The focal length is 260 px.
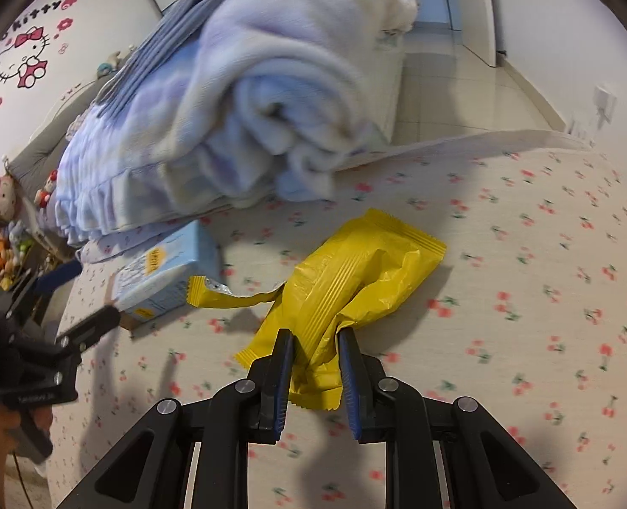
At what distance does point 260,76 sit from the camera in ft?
0.298

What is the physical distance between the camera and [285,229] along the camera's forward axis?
0.666 feet

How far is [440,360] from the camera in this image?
0.119m

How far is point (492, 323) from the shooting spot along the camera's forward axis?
119 mm

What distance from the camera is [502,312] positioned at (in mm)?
120

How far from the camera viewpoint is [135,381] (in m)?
0.168

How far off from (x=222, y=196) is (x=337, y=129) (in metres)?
0.120

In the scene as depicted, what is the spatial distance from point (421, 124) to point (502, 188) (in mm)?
799

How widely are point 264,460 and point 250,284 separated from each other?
4.73 inches

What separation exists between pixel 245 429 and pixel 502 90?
1.564 meters

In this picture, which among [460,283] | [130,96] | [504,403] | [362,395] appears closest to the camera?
[362,395]

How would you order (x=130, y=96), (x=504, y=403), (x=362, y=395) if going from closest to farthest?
1. (x=362, y=395)
2. (x=504, y=403)
3. (x=130, y=96)

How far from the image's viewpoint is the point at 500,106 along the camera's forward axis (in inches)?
31.37

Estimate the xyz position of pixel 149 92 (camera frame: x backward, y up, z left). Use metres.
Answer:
(-0.148, 0.132, 0.130)

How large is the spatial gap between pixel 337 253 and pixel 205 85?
104 millimetres

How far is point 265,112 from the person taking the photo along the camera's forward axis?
109 mm

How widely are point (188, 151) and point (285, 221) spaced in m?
0.093

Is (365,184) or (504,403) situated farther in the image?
(365,184)

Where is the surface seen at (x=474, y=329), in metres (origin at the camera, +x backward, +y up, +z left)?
(-0.121, -0.040, -0.090)

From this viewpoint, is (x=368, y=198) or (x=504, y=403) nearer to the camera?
(x=504, y=403)

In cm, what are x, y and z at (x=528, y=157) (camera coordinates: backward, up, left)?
(-17.1, 9.6, -20.1)

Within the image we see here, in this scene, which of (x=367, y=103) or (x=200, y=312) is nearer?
(x=367, y=103)

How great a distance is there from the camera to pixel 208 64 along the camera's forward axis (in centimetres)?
9.3
